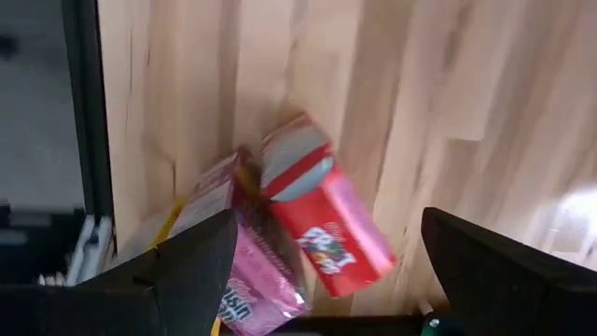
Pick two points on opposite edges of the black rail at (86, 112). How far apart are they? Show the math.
Actual span ≈ 2.2 cm
Edges: (74, 113), (105, 111)
Span in the image = √((105 − 74)² + (113 − 111)²) = 31 px
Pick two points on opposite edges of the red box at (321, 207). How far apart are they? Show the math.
Actual span ≈ 3.7 cm
Edges: (286, 227), (354, 189)
Span in the image = √((354 − 286)² + (227 − 189)²) = 78 px
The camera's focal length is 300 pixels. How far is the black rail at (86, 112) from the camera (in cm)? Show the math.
Depth = focal length × actual span / span in the image = 300 × 2.2 / 31 = 21.3 cm
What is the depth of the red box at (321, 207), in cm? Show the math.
Depth = focal length × actual span / span in the image = 300 × 3.7 / 78 = 14.2 cm
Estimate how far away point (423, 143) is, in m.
0.271
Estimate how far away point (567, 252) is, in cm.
33.5
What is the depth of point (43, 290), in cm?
3.6
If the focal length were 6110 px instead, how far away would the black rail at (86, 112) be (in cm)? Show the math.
Depth = focal length × actual span / span in the image = 6110 × 2.2 / 31 = 433.6 cm
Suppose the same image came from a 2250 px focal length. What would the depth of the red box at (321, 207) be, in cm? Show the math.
Depth = focal length × actual span / span in the image = 2250 × 3.7 / 78 = 106.7 cm
